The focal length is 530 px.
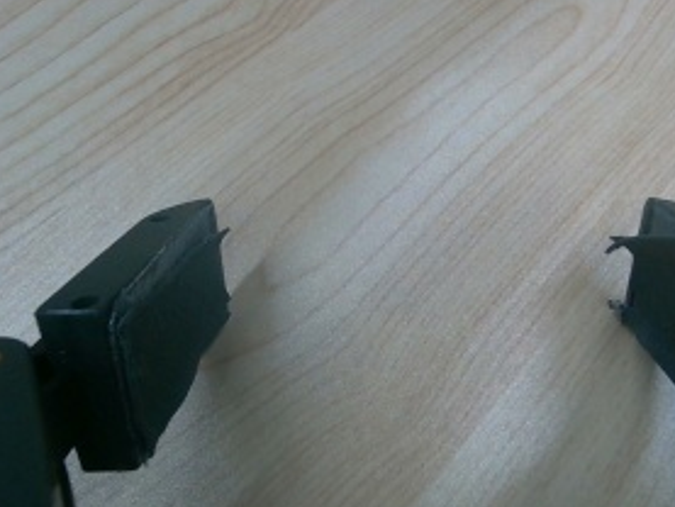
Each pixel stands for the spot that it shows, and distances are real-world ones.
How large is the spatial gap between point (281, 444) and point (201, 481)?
0.050ft

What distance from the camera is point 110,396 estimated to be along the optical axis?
67 mm

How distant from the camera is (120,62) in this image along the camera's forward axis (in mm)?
134

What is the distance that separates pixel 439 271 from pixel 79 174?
0.270 feet

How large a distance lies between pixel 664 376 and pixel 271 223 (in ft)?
0.28

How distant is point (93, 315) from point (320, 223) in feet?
0.19

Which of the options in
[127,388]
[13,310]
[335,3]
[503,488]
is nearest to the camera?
[127,388]

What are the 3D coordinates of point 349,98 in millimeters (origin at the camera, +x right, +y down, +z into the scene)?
(3, -36, 124)

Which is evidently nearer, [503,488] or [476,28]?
[503,488]

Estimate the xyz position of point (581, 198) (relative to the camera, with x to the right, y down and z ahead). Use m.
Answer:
(0.053, -0.012, 0.110)

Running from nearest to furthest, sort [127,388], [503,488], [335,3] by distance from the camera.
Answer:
[127,388] → [503,488] → [335,3]

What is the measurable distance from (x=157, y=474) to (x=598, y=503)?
7.8 cm

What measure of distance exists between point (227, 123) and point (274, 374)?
59 millimetres

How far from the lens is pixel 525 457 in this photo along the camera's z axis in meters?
0.09

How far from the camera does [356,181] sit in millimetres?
116

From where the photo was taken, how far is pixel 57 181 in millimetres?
123

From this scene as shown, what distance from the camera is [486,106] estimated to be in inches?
4.73

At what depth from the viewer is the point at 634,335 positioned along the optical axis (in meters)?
0.10

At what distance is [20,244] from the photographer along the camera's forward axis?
0.385 feet

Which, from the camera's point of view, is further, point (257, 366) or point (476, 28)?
point (476, 28)

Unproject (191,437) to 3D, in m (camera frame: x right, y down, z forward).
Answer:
(-0.026, 0.034, 0.100)

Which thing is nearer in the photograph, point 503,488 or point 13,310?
point 503,488

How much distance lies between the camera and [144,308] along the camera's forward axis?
0.07m
